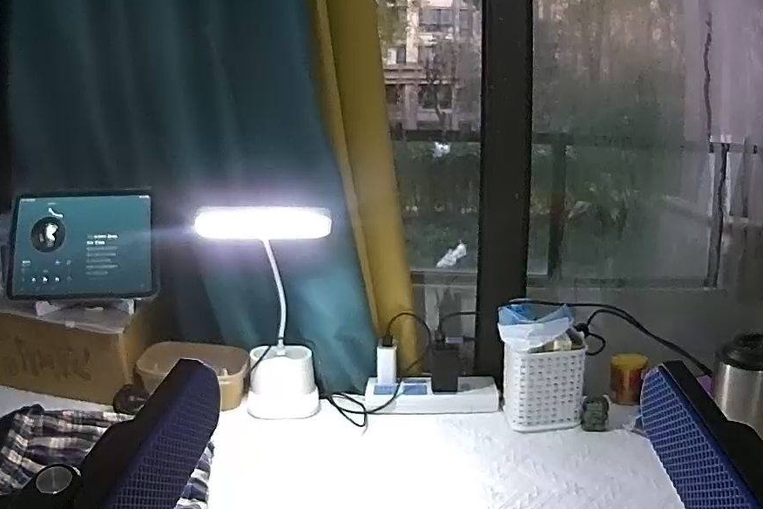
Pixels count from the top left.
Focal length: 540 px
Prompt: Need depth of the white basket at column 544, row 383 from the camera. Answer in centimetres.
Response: 60.1 centimetres

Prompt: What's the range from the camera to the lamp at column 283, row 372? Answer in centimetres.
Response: 68.2 centimetres

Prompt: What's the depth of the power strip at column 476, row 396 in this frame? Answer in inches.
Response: 26.8 inches

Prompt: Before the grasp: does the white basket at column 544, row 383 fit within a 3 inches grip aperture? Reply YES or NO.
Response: NO

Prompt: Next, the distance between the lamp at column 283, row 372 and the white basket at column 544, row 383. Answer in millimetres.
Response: 338 millimetres

